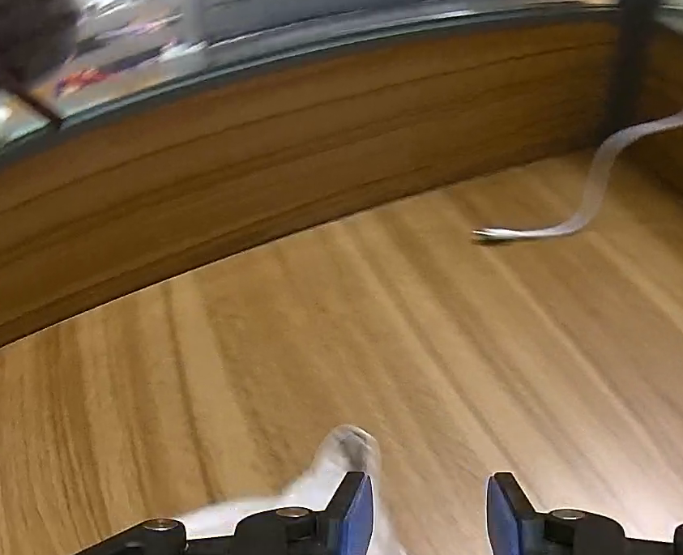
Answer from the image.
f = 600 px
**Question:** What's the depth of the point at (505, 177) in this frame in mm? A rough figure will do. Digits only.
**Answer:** 489

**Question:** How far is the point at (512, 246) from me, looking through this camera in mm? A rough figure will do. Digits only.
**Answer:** 427

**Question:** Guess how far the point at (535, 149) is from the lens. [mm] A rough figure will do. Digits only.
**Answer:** 499

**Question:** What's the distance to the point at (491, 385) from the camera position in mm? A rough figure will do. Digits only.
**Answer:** 341

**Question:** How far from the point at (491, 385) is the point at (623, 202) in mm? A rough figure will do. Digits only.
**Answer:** 220

